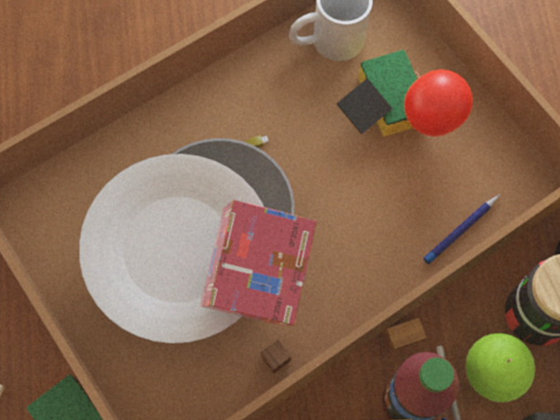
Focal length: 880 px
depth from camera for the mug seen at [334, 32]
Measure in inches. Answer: ~41.3 in
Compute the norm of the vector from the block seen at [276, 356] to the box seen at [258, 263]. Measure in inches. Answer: ~5.3 in
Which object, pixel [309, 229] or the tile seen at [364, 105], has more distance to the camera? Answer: The tile seen at [364, 105]
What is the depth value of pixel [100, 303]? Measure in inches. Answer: ~36.5 in
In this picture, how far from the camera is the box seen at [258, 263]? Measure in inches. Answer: ~34.1 in
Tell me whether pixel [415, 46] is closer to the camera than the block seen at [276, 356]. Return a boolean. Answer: False
